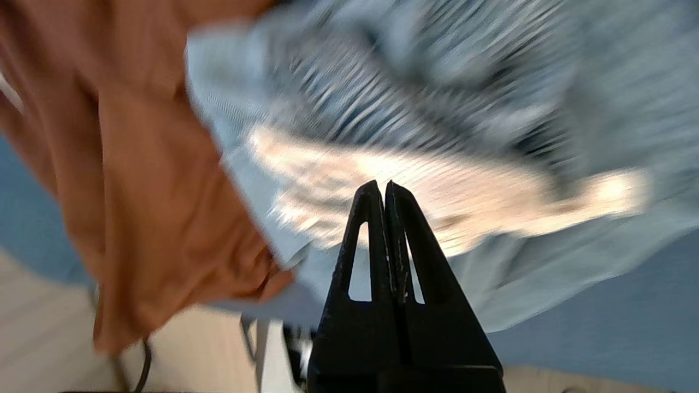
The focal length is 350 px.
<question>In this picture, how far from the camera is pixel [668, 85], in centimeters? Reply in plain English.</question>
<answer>Depth: 19 cm.</answer>
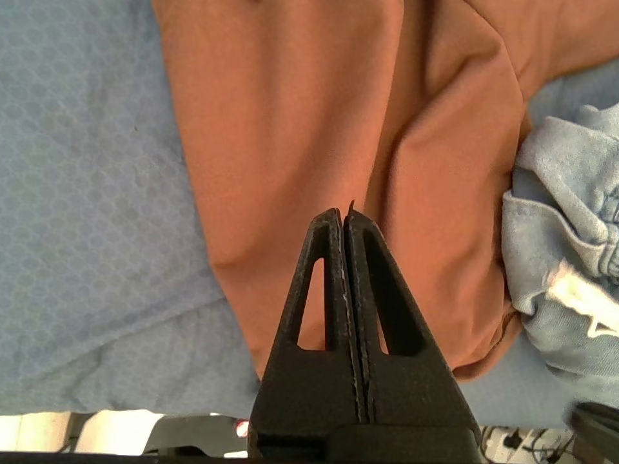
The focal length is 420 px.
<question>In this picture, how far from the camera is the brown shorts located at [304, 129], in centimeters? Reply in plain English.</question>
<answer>Depth: 23 cm.</answer>
